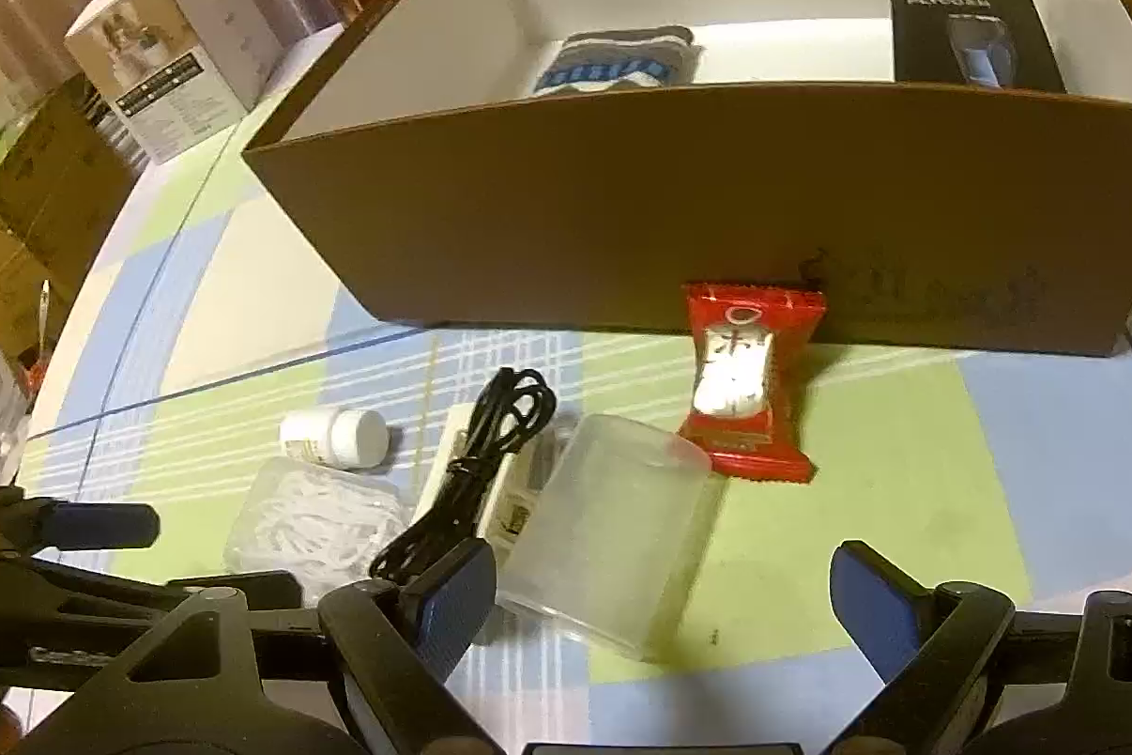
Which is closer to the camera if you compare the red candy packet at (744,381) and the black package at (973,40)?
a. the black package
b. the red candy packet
b
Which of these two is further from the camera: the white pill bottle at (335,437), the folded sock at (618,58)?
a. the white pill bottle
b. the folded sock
b
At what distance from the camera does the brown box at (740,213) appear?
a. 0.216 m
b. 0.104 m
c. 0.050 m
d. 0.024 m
a
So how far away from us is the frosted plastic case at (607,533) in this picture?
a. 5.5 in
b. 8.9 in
b
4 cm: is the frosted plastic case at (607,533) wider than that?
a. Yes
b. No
a
